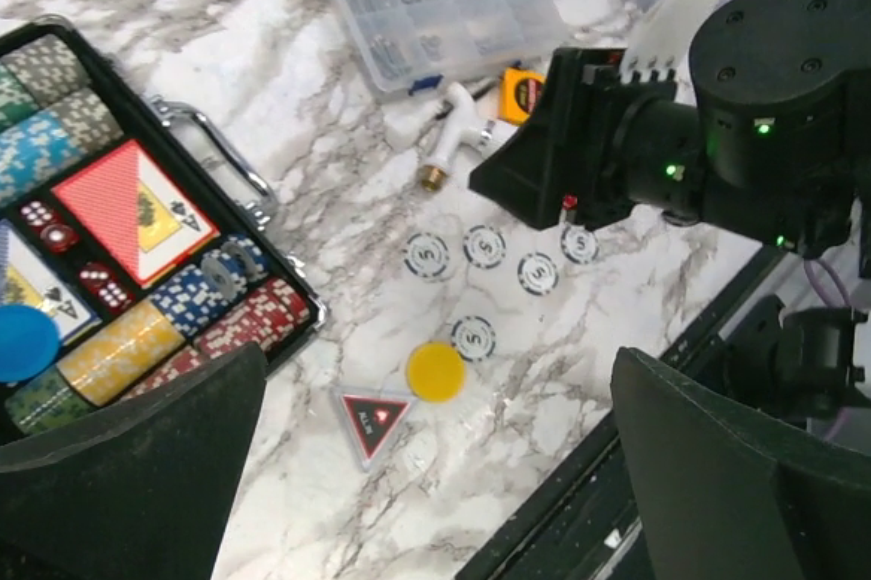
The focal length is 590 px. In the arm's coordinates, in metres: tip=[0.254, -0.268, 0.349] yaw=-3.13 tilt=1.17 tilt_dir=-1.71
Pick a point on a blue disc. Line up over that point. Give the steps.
Blue disc: at (18, 334)
Where the gripper would land: (310, 419)
Offset right in the image ≈ -0.189 m
Offset up in the image ≈ 0.047 m
Image right, in the arm's axes = (cos(yaw), sin(yaw)) = (cos(-3.13), sin(-3.13)) = (-1.000, -0.012)
Image up, in the arm's axes = (-sin(yaw), cos(yaw)) = (0.012, -1.000)
Move = offset right × image right + offset up × image up = -0.189 × (-1.000, -0.012) + 0.047 × (0.012, -1.000) = (0.190, -0.045) m
Goal = tip + move = (0.254, -0.268) + (0.190, -0.045) = (0.444, -0.313) m
Distance to move = √(0.190² + (-0.045)²) = 0.195 m
Already lined up (within 0.02 m)? 0.195 ≥ 0.02, so no
